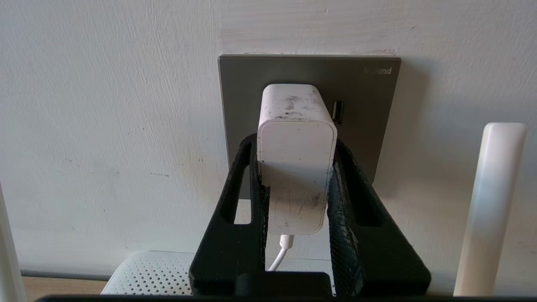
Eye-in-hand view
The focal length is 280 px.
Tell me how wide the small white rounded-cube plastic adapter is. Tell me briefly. Approximately 1.1 inches.
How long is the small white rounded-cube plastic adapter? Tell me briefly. close to 2.7 inches
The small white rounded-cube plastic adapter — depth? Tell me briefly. Roughly 4.1 inches from the viewpoint.
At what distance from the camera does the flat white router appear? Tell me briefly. Depth: 8.0 inches.
